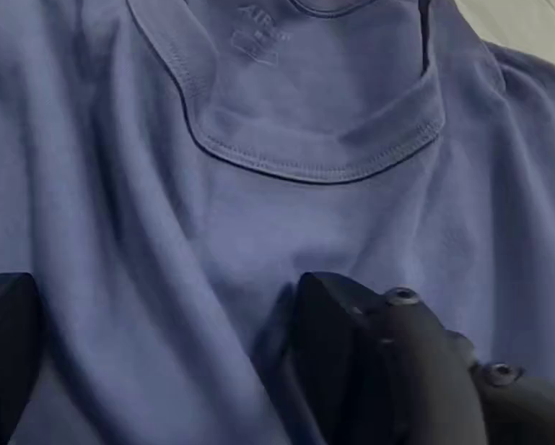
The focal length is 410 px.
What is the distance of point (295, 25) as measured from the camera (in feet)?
0.511

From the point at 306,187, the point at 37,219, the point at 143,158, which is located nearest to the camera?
the point at 37,219

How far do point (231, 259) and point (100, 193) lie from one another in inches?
2.07

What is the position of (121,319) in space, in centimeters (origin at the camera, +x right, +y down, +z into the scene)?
(-4.7, 3.3, 12.3)

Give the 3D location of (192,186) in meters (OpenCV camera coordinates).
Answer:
(-0.029, -0.012, 0.136)

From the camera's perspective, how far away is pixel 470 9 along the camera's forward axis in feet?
0.636

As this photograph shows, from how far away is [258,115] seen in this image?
143 millimetres

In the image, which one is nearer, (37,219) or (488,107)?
(37,219)

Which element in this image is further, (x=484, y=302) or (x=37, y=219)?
(x=484, y=302)

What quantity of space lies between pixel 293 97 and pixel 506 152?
9.0 cm

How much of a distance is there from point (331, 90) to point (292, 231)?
0.058 metres

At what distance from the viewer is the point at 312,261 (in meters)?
0.129

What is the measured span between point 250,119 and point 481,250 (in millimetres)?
97

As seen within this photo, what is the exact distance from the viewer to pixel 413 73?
148mm

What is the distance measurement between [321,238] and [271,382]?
0.057 metres

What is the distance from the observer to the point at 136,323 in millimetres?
125

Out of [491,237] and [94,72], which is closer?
[94,72]

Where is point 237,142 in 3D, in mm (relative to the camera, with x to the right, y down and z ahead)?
(-15, -30, 151)

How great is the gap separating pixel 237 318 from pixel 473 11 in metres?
0.195

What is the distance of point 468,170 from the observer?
14.8cm

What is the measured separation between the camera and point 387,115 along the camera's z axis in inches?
6.18

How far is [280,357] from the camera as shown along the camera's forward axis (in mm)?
148

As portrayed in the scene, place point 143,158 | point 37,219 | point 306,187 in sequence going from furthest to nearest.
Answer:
point 306,187 → point 143,158 → point 37,219
